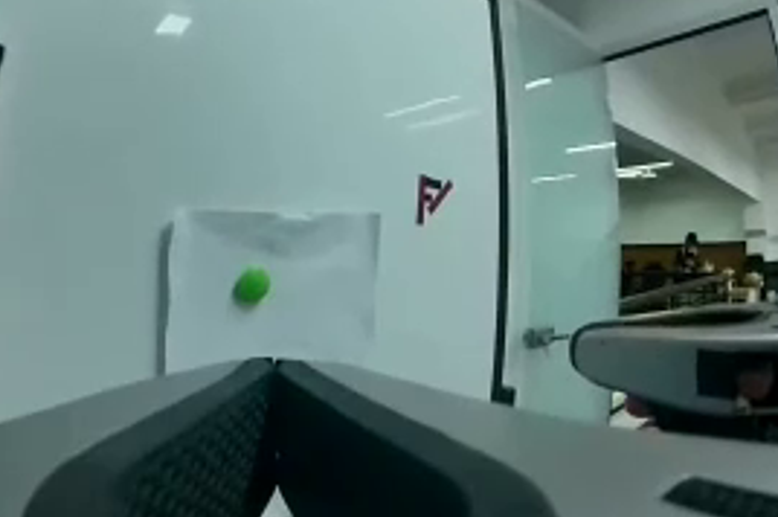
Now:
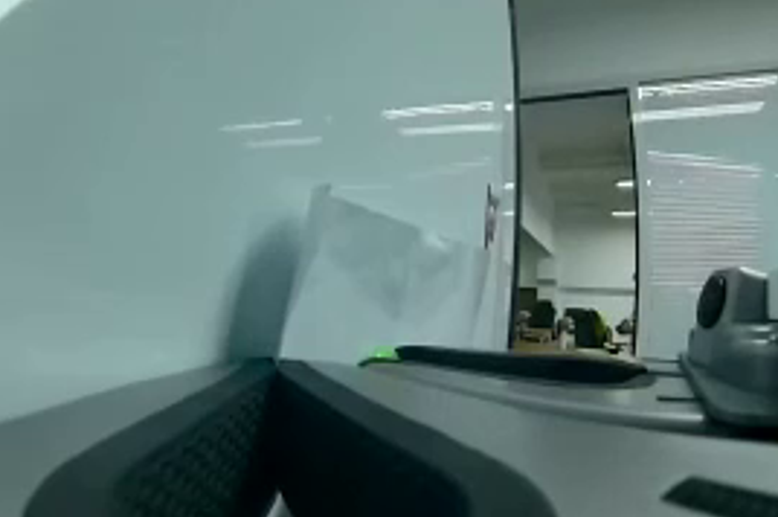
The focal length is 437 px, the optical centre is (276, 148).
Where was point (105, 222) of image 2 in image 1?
[119, 220]
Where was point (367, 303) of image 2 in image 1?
[229, 244]
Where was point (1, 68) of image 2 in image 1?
[90, 192]
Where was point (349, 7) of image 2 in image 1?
[217, 126]
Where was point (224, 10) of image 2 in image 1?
[148, 157]
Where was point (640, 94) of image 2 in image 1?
out of view
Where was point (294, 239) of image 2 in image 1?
[188, 221]
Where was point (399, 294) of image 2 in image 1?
[255, 242]
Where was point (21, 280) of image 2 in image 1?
[100, 234]
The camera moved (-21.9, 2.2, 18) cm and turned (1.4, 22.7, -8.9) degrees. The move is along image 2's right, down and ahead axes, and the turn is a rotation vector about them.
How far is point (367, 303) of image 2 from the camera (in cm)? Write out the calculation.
Same point in image 1: (229, 244)
Lens distortion: small
Corrected for the turn = (229, 244) rotated by (-1.4, -22.7, 8.9) degrees = (17, 245)
Disparity in x = 17 − 367 = -350 px
Pixels from centre = 17 − 276 = -259 px
Depth = (focal length × move right − pixels from centre × move ahead) ÷ disparity = (437 × (-21.9) − (-259) × 18) ÷ (-350) = (-9570.3 − (-4662)) ÷ (-350) = -4908.3 ÷ (-350) = 14.0 cm
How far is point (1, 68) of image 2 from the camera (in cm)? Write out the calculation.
Same point in image 1: (90, 192)
Lens distortion: too large to triangulate
Depth by eye ≈ 6.1 cm
